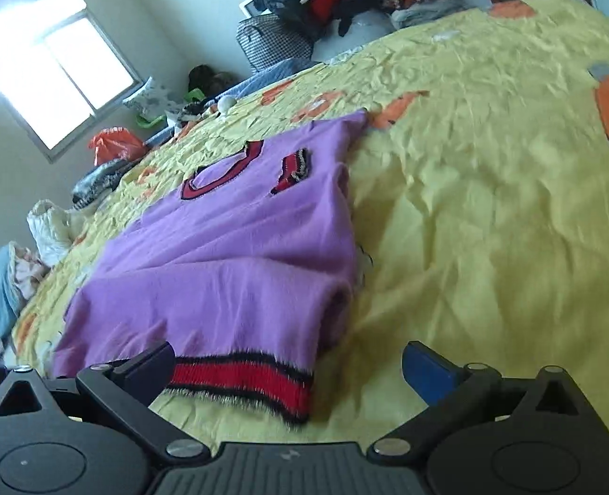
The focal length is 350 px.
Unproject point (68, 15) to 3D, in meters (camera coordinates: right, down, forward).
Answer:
(-1.932, -1.971, 1.955)

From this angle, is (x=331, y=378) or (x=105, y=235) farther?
(x=105, y=235)

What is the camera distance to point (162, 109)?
248.8cm

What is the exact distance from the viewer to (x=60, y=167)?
2.048 metres

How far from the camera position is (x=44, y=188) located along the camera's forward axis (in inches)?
76.88

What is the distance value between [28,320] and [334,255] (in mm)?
816

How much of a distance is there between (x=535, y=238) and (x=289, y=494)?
0.560ft

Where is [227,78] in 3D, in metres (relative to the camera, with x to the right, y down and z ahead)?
(-0.669, -1.508, 2.831)

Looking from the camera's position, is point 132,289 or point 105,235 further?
point 105,235

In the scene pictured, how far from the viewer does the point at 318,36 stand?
1.877m

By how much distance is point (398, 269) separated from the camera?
0.199m

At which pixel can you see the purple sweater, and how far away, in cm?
(228,248), 29.8 cm

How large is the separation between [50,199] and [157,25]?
1.923 meters

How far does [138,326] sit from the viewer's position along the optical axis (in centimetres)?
31.3

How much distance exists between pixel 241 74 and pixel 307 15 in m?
1.259

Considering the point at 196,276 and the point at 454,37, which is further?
the point at 454,37

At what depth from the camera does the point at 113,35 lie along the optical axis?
2.325 m

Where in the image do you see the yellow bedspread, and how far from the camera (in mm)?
(483,229), 180 mm

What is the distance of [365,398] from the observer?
15.2 centimetres
